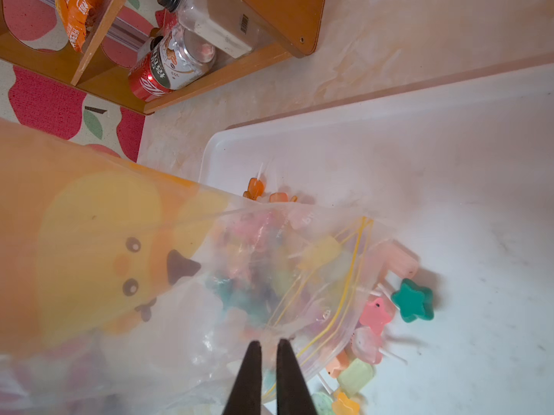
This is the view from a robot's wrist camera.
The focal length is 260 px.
<question>Test item: indicate whether the white tray at (492, 163) is located left or right of the gripper. Use a full sentence.</question>
<answer>Relative to the gripper, the white tray at (492, 163) is on the right.</answer>
<question>What is the projected distance from the fingertips to the white tray at (492, 163) along the approach direction? Use a full sentence.</question>
<answer>Depth-wise, along the approach, the white tray at (492, 163) lies in front of the fingers by 8.1cm.</answer>
